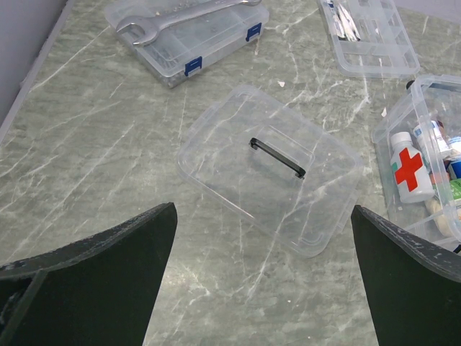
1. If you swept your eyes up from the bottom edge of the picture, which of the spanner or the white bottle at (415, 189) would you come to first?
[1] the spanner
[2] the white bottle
2
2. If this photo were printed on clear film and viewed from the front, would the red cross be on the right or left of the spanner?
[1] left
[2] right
2
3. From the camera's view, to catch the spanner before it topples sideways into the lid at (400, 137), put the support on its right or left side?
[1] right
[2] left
1
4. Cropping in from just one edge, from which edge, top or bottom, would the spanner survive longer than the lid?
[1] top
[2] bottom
2
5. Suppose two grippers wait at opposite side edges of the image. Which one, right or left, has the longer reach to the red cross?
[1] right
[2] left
2
